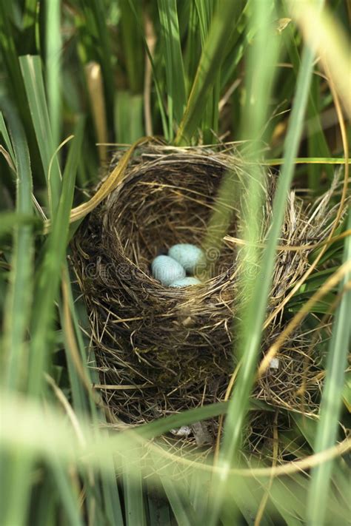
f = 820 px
**Question:** Find the distance between the blue egg at column 187, row 256 and the camera.
Options: 25 inches | 14 inches
**Answer:** 25 inches

**Question:** the depth at the nest cup?
Options: 11 inches | 3 inches | 20 inches | 6 inches
**Answer:** 20 inches

**Question:** Looking at this photo, what's the depth of the green grass blade at column 53, row 268?
Options: 26 inches | 17 inches
**Answer:** 17 inches

**Question:** From this vantage point, how far off is the spot at column 305, row 292?
Options: 34 inches | 21 inches
**Answer:** 21 inches

